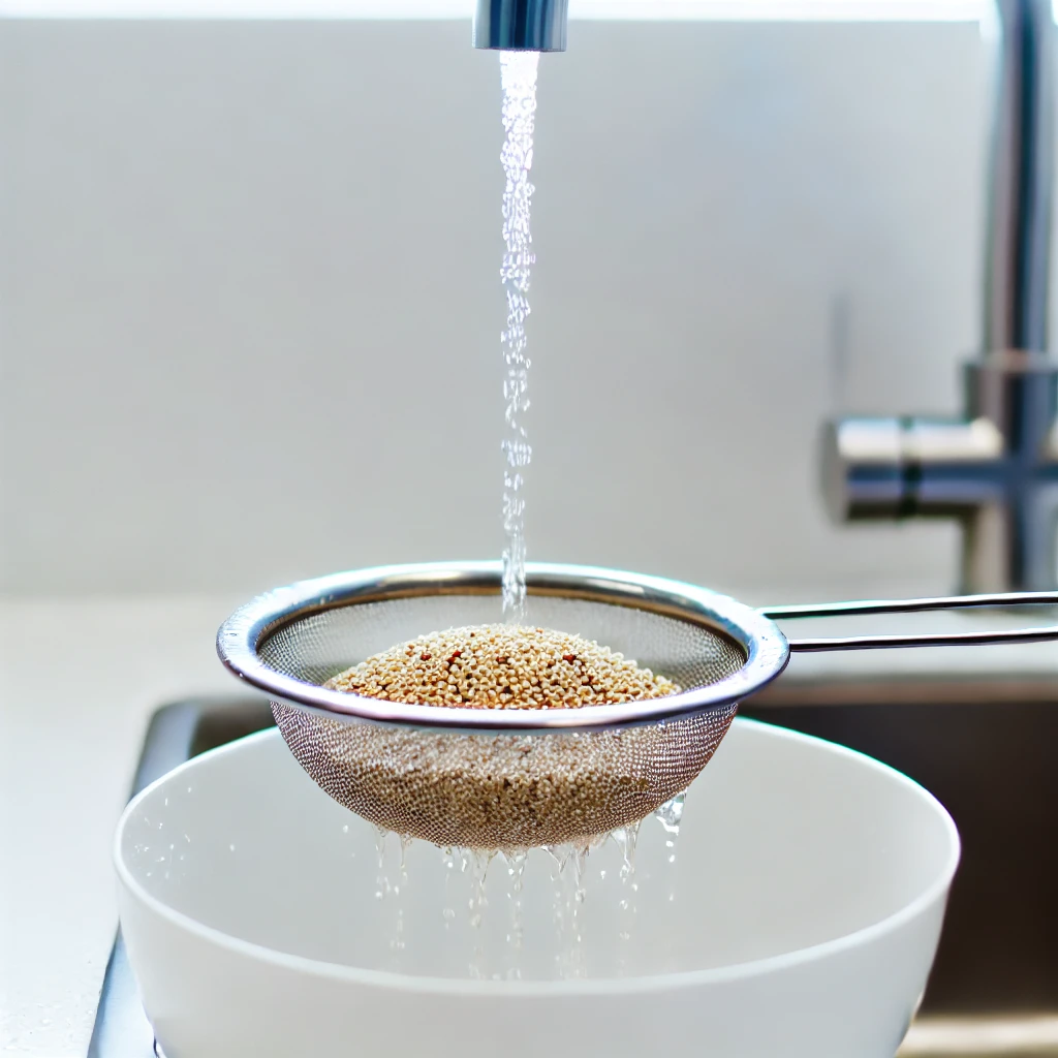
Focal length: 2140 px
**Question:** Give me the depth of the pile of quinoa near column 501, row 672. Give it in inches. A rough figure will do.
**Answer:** 25 inches.

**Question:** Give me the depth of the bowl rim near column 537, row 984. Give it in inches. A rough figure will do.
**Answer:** 20 inches.

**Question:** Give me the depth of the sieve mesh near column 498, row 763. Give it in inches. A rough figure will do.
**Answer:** 24 inches.

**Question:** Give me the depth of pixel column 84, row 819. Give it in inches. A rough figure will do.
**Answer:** 29 inches.

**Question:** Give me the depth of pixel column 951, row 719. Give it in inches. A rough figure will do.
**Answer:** 32 inches.

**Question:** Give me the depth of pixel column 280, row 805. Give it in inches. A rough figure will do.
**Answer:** 26 inches.

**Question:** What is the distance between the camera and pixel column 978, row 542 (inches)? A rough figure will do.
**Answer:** 35 inches.

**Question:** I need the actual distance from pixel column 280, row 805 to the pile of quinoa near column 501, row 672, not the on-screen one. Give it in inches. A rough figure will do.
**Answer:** 3 inches.

